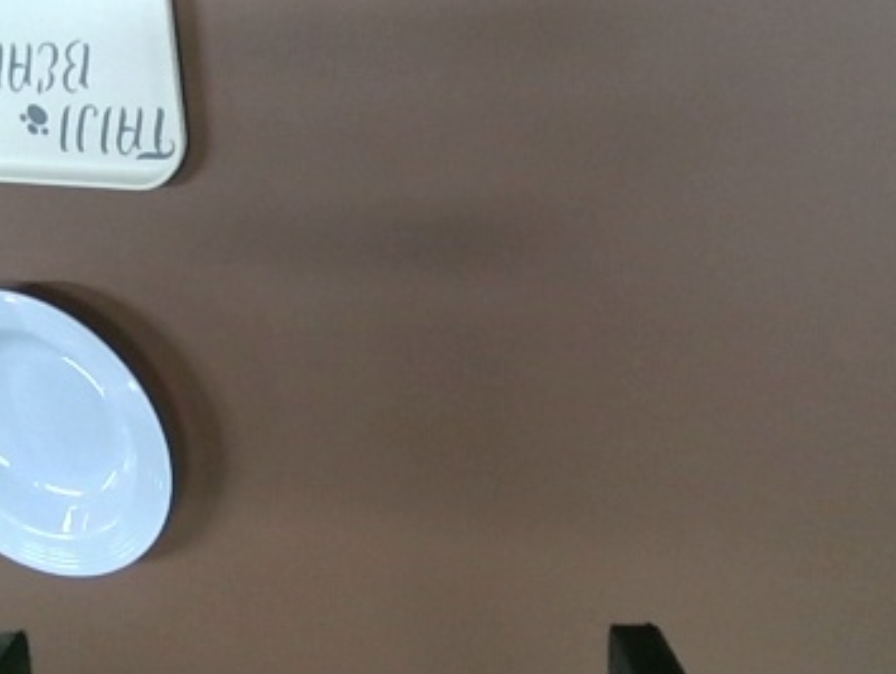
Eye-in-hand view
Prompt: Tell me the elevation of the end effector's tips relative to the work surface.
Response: 0.373 m

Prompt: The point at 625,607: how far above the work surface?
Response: 0.000 m

